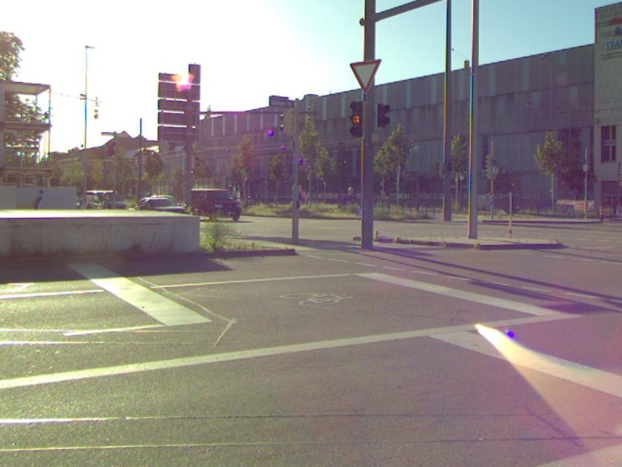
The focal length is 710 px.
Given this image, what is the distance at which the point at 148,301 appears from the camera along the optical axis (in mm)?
8358

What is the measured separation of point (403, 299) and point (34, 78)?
44.3 m

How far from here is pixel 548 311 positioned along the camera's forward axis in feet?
26.7

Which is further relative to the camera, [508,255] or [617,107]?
[617,107]

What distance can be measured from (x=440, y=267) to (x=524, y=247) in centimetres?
517

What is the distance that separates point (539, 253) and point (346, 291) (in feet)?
23.5

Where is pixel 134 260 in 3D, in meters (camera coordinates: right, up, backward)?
(-3.02, -0.43, -12.28)

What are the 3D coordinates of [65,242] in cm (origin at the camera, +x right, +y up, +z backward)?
(-429, -13, -1257)

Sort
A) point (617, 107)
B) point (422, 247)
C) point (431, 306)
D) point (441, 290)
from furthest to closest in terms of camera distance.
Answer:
point (617, 107), point (422, 247), point (441, 290), point (431, 306)

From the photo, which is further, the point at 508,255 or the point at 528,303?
the point at 508,255

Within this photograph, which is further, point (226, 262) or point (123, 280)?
point (226, 262)

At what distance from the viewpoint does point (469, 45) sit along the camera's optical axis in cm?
1933

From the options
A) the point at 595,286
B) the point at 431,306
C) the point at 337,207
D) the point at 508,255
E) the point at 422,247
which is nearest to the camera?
the point at 431,306

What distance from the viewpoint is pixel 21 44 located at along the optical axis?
66533mm

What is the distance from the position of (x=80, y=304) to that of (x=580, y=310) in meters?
5.75

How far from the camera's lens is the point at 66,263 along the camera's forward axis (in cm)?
1174

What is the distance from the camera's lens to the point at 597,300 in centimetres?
895

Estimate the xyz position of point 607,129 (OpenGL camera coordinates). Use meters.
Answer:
(30.54, 10.33, -71.52)

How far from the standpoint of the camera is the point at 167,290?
924 centimetres

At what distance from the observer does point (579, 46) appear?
242ft

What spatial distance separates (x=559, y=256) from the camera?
563 inches

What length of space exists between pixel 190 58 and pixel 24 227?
22179mm

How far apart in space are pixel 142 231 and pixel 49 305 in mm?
5043
